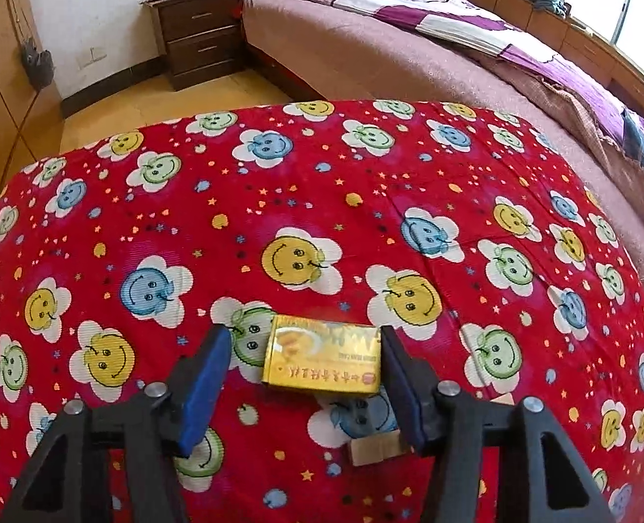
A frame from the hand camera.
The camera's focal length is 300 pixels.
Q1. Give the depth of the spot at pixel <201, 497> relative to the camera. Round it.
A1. 8 cm from the camera.

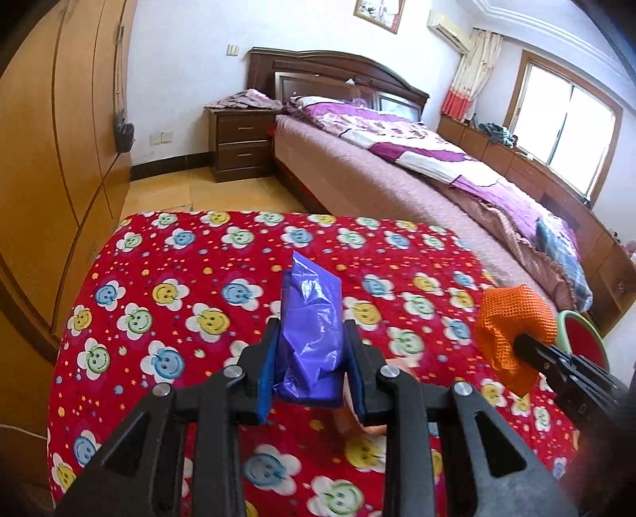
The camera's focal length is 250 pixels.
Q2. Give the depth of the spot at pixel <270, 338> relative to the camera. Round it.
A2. 10 cm from the camera.

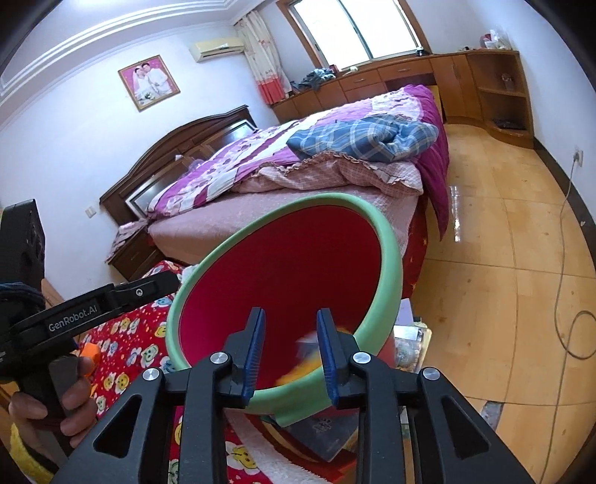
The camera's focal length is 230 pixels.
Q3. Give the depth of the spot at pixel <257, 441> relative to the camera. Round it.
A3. 16 cm from the camera.

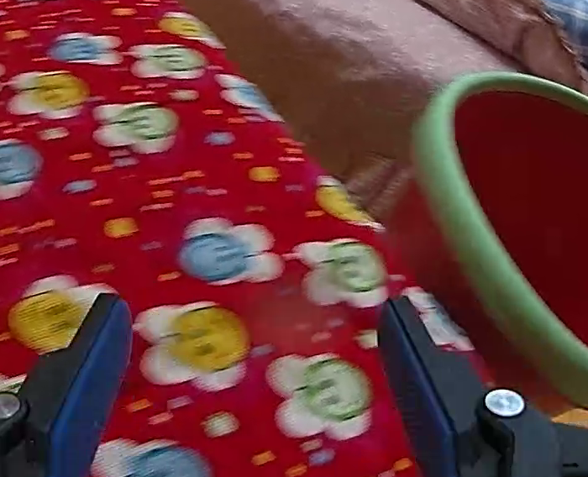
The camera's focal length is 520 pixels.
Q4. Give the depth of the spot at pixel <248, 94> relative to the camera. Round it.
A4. 28 cm from the camera.

